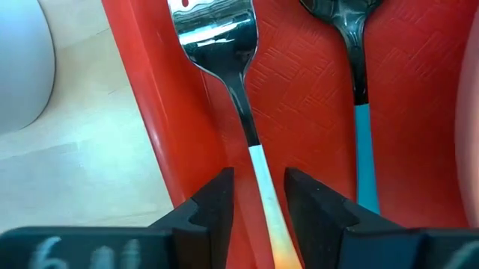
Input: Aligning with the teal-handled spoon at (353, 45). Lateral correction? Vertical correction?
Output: Right by 3.2 centimetres and up by 5.7 centimetres.
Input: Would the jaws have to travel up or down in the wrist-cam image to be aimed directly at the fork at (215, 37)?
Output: Up.
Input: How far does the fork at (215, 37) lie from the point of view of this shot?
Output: 7.9 centimetres.
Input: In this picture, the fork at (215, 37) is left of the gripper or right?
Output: Left.
